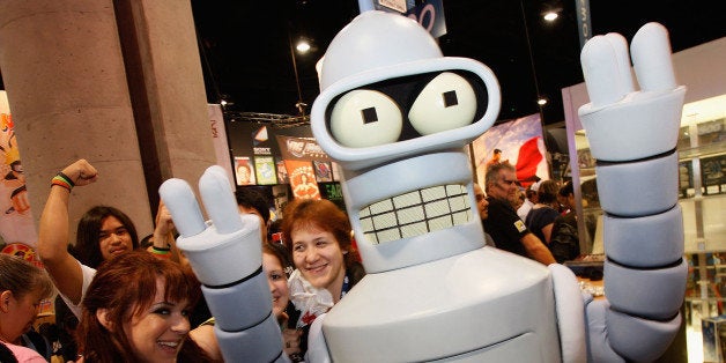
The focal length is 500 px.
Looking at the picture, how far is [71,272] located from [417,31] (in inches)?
62.6

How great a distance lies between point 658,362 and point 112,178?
110 inches

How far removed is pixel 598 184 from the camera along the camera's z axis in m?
1.02

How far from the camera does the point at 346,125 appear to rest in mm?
1068

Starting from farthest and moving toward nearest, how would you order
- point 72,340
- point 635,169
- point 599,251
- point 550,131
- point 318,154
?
point 550,131 → point 318,154 → point 599,251 → point 72,340 → point 635,169

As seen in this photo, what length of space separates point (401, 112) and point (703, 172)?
3623 mm

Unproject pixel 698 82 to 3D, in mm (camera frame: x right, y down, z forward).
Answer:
(2520, -742, 3764)

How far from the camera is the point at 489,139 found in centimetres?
909

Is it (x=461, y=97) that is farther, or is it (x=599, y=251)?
(x=599, y=251)

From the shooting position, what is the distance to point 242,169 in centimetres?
764

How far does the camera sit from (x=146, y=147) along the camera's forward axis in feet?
10.1

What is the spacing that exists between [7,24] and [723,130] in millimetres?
4766

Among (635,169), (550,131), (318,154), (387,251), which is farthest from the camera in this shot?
(550,131)

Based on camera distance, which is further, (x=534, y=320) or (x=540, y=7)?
(x=540, y=7)

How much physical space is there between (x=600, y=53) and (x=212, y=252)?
2.77 feet

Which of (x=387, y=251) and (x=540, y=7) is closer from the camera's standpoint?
(x=387, y=251)

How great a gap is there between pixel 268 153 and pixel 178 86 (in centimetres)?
490

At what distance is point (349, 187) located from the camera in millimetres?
1173

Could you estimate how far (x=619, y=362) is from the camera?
1102 millimetres

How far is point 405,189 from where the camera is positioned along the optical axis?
1092 mm

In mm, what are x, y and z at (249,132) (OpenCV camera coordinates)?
(-1757, -758, 7742)

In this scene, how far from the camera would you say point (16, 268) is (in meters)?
1.97

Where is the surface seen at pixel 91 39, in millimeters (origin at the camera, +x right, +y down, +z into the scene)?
(-1508, -788, 2791)
